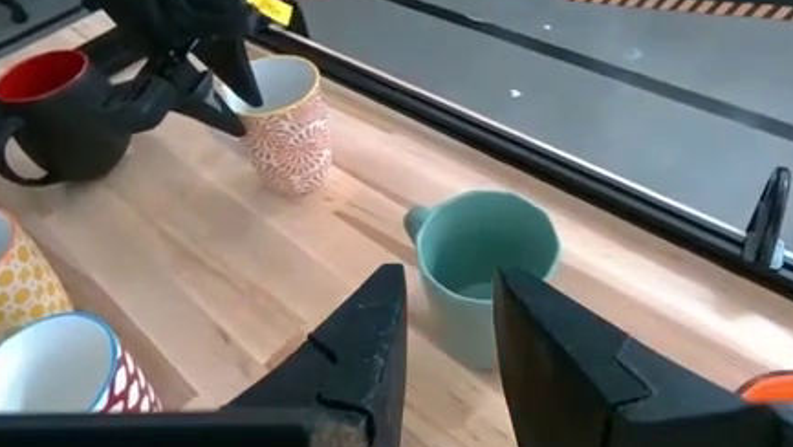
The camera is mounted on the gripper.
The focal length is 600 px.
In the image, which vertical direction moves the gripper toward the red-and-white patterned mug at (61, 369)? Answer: down
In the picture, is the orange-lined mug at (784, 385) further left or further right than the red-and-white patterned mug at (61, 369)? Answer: right
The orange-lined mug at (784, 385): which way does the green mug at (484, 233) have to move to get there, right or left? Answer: right
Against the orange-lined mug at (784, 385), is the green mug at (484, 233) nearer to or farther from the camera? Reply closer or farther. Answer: farther
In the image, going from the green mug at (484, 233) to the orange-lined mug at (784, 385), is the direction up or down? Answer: down
